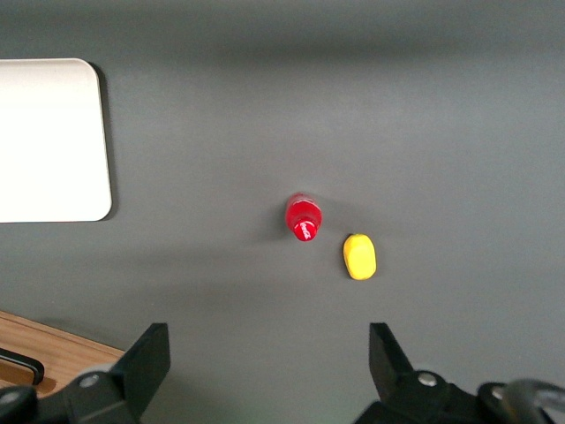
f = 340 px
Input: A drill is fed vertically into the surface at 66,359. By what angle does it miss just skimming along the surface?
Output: Approximately 2 deg
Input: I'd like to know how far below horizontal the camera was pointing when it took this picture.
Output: Approximately 80 deg
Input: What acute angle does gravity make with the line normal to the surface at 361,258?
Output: Approximately 1 deg
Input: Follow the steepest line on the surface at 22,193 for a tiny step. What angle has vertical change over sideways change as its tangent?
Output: Approximately 1 deg
